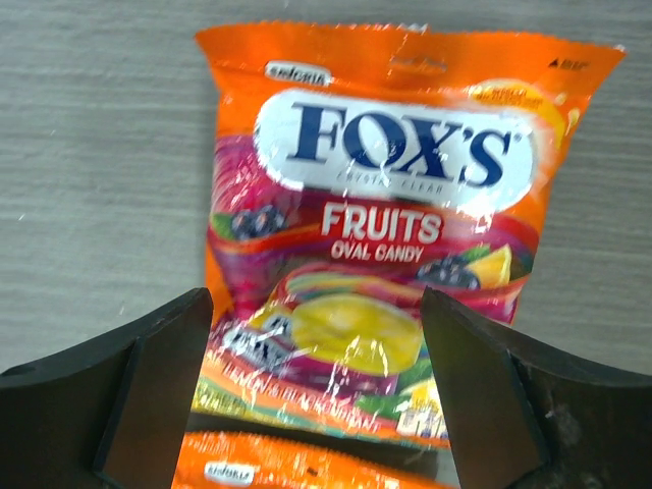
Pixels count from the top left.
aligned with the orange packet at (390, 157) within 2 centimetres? No
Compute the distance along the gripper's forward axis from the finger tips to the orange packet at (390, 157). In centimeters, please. 3 centimetres
